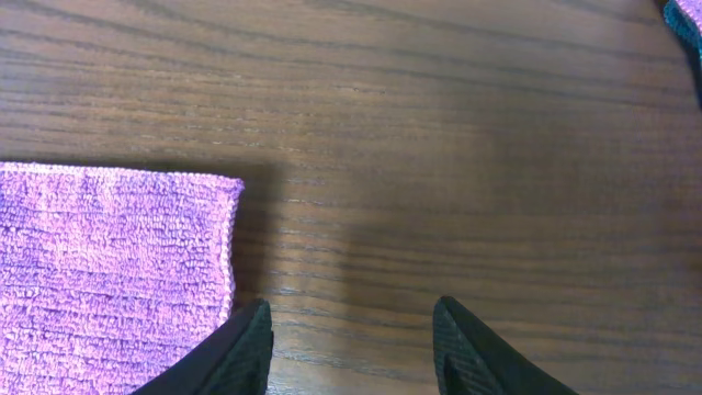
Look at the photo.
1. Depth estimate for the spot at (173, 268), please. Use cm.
13.6 centimetres
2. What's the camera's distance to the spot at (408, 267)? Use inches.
5.7 inches
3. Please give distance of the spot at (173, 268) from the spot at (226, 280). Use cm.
2.3 centimetres
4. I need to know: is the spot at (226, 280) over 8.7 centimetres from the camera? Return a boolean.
true
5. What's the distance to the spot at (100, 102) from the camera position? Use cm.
16.5 centimetres
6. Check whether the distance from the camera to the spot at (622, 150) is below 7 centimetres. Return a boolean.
false
